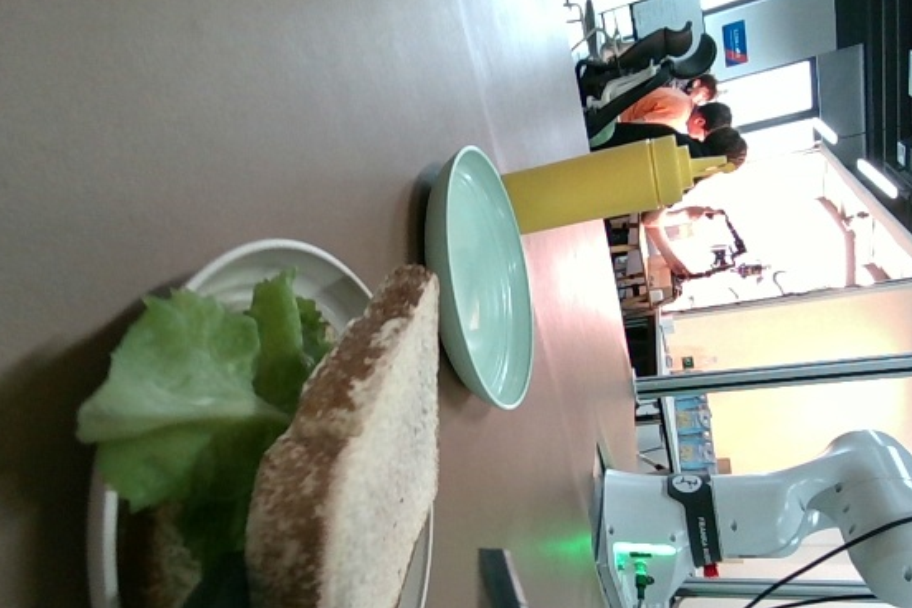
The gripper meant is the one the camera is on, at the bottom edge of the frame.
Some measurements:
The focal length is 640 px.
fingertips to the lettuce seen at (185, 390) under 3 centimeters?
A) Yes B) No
B
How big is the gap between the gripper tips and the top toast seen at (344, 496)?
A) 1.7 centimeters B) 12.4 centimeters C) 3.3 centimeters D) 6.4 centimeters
C
